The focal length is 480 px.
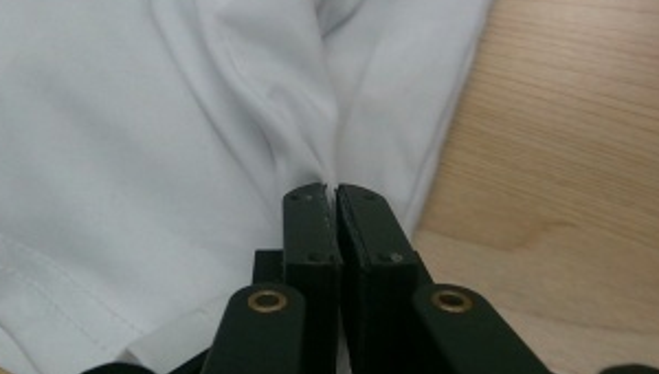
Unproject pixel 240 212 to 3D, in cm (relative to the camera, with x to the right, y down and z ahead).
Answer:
(-2.0, 0.6, 10.8)

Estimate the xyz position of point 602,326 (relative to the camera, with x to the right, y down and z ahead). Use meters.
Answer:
(0.061, 0.031, 0.110)

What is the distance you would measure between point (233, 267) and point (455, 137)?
0.236 ft

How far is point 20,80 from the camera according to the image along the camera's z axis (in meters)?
0.122

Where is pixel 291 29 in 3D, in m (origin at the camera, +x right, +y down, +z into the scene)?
(-0.010, -0.041, 0.126)

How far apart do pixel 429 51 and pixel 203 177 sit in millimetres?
73

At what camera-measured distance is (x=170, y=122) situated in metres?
0.120

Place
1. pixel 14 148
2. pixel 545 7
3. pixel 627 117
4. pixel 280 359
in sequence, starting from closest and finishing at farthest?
pixel 280 359
pixel 14 148
pixel 627 117
pixel 545 7

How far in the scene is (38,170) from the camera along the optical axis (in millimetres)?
112

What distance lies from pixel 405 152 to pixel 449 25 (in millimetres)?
53

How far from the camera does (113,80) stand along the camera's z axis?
0.126 metres

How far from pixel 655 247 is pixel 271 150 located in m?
0.094

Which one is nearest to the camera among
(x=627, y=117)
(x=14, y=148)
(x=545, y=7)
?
(x=14, y=148)

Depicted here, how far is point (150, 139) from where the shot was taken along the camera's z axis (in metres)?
0.118

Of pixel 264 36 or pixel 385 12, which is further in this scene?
pixel 385 12

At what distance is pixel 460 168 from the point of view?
13.1 centimetres

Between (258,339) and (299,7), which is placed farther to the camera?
(299,7)

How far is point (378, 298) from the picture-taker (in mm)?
74

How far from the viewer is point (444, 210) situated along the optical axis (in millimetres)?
125

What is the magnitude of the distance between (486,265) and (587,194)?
0.034 m

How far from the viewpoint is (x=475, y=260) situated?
0.118 metres

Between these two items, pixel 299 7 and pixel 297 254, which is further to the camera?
pixel 299 7
